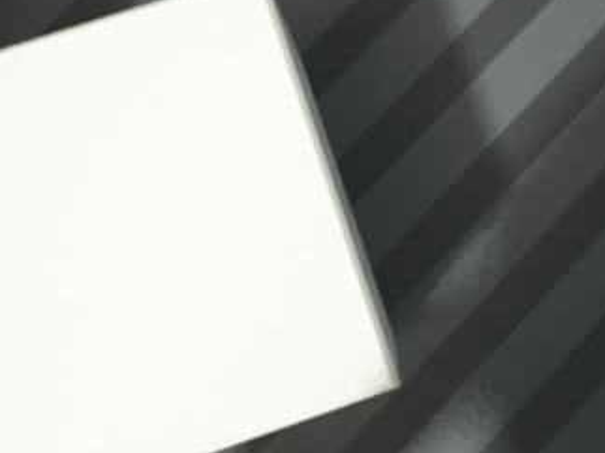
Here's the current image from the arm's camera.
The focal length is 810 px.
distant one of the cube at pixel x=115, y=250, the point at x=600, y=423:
point at x=600, y=423
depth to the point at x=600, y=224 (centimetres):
12.8
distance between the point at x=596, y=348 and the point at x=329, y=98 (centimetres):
5.9
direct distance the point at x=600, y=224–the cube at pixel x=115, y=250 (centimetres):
7.8
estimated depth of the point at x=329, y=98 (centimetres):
13.2
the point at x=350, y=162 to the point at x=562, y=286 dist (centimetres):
4.0
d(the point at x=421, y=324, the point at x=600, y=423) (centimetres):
3.3
